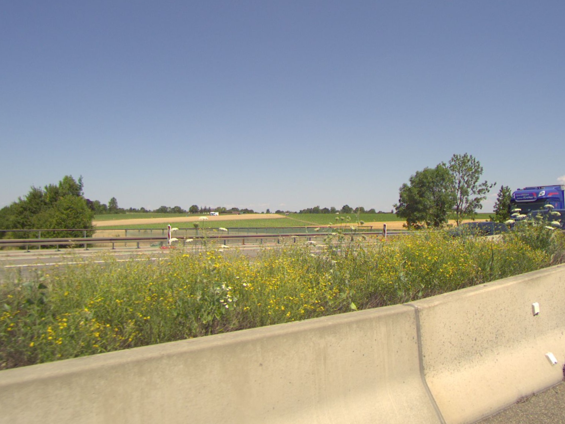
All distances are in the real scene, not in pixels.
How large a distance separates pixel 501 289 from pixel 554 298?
1.04 metres

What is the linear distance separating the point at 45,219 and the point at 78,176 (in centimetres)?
618

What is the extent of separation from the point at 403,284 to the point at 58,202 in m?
36.0

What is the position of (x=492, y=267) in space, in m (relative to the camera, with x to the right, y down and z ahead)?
(2.34, 0.60, 4.52)

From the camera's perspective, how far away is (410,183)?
39.1m

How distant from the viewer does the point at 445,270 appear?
13.2 ft

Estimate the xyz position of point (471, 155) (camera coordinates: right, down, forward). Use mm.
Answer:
(19470, -5588, 41443)

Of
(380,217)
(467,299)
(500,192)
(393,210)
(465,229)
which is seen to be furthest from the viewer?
(500,192)

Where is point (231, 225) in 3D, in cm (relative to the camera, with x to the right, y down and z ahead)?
(-337, 83, 2593)

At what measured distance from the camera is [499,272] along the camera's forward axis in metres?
4.52

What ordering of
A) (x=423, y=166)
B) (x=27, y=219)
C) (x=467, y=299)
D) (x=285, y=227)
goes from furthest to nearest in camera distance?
1. (x=423, y=166)
2. (x=27, y=219)
3. (x=285, y=227)
4. (x=467, y=299)

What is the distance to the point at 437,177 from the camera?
40491mm

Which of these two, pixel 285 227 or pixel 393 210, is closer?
pixel 285 227

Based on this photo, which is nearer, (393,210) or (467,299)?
(467,299)

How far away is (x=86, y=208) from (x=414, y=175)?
105 feet

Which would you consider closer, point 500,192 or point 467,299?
point 467,299

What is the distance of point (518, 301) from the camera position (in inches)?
147

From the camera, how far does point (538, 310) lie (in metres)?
3.90

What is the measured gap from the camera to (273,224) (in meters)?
27.9

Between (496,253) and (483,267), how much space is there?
118cm

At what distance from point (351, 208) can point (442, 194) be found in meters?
37.6

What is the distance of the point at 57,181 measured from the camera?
3618 centimetres

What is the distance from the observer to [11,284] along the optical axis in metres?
8.64
